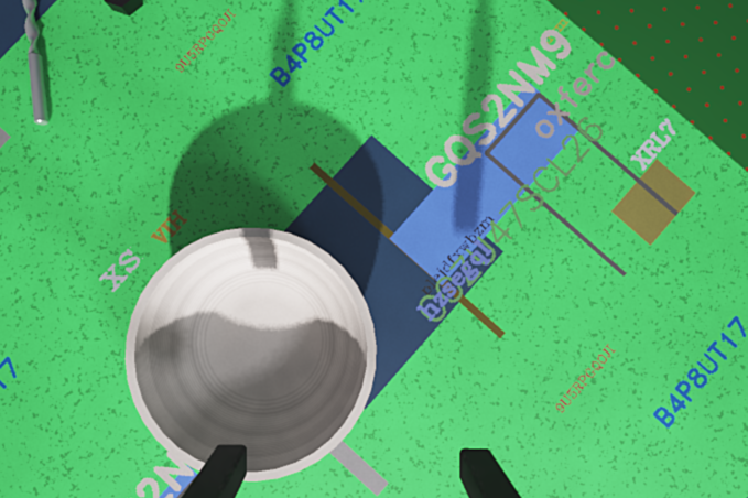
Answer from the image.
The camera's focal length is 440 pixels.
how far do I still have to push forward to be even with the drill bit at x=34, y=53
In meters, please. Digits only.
0.036
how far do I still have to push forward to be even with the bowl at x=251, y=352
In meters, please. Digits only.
0.035
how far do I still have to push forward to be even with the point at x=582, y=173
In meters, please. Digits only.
0.042
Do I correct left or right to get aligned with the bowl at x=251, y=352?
left
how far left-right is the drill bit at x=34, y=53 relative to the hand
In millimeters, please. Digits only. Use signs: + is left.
127
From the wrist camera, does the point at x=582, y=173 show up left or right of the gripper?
right
